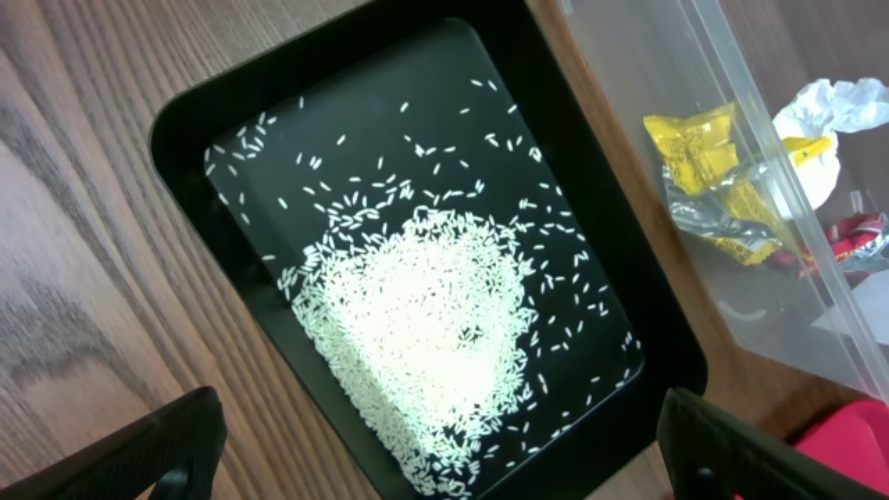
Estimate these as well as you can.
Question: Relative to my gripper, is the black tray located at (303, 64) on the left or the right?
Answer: left

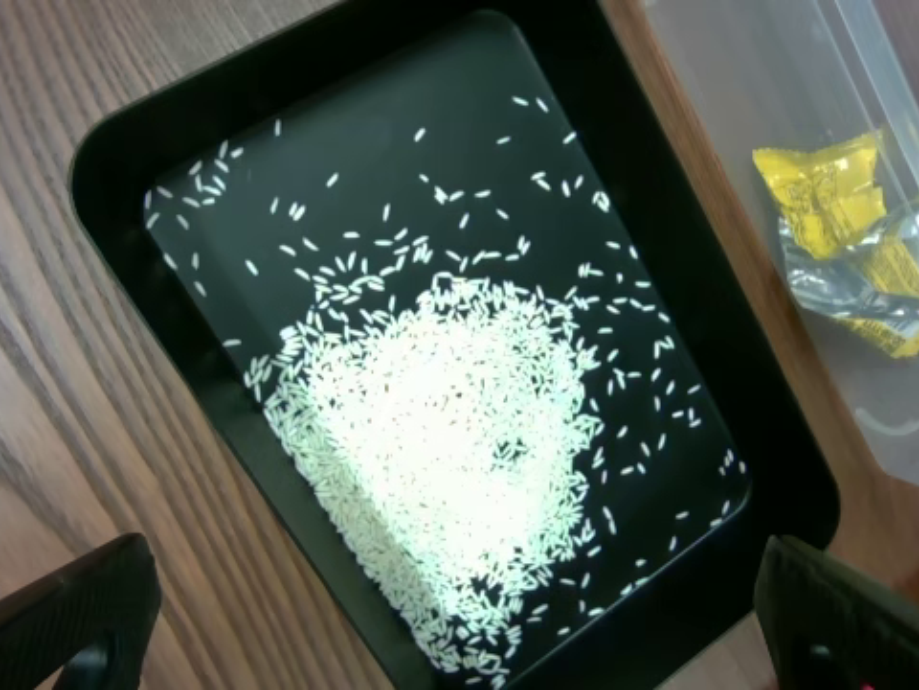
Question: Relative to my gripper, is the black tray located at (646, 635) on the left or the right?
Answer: right

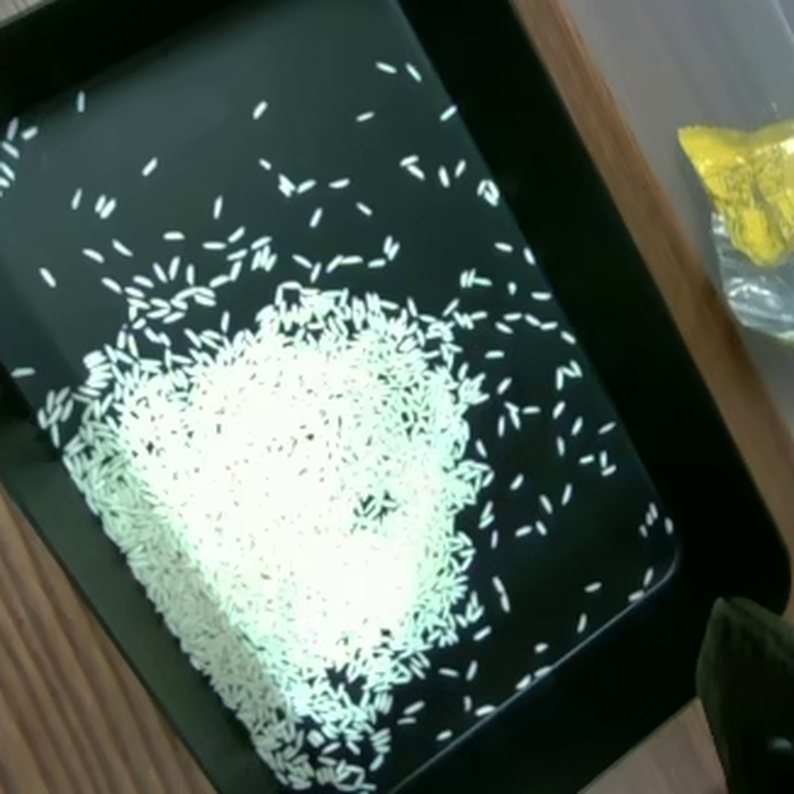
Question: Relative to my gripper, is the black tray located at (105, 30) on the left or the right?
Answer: left

